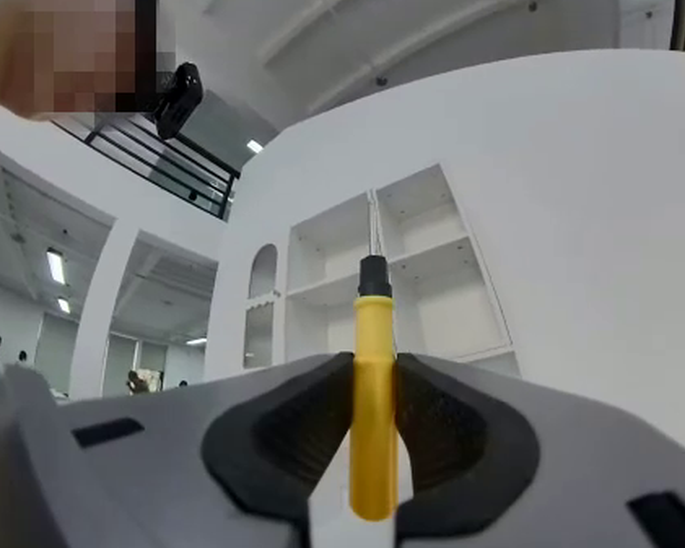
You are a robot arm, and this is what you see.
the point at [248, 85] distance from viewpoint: 3.5 metres
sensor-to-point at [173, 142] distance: 2.4 metres
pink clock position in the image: not found
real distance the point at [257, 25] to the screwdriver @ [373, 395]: 5.4 metres
